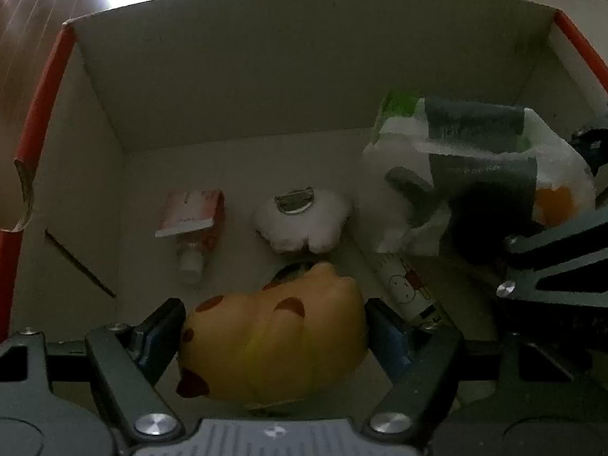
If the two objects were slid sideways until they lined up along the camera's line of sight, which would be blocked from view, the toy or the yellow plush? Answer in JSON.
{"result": "the toy"}
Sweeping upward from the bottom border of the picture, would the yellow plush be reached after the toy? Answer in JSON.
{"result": "no"}
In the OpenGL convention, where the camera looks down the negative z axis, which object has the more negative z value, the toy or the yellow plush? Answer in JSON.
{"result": "the toy"}
